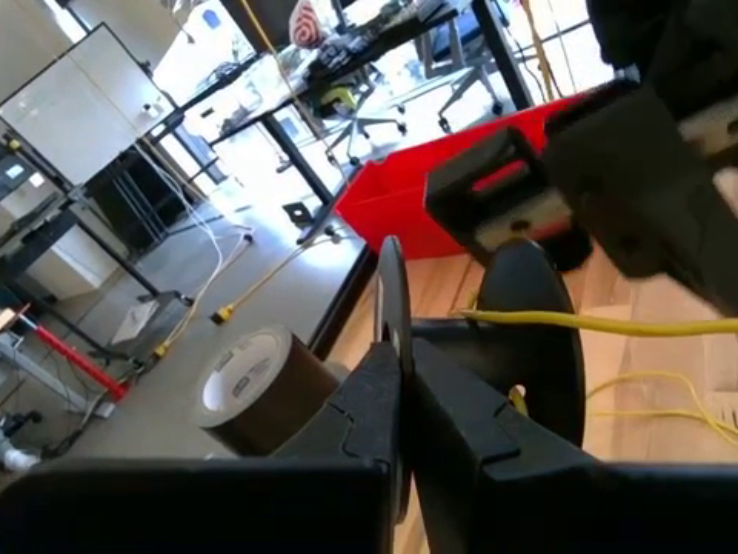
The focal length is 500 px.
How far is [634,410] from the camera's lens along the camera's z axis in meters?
0.340

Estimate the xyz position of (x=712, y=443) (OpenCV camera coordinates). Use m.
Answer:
(0.204, 0.099, 0.299)

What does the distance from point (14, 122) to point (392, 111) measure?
8.712 ft

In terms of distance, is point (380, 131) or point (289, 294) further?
point (380, 131)

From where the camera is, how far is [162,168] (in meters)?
4.454

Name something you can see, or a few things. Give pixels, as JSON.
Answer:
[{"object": "yellow cord", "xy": [624, 325]}]

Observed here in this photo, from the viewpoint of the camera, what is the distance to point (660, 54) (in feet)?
0.427

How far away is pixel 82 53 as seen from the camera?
11.700 feet

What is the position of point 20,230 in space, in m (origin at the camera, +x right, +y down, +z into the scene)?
(-2.013, -0.271, 2.783)

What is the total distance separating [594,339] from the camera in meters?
0.399

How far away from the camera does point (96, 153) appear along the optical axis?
12.045ft

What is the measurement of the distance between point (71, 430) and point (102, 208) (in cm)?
214.9

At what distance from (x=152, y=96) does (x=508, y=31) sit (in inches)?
113.69

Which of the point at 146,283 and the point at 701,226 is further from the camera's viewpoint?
the point at 146,283

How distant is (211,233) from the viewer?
4.344m

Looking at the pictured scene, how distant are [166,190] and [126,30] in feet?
4.387

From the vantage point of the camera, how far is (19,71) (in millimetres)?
3754

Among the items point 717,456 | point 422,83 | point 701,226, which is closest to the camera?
point 701,226
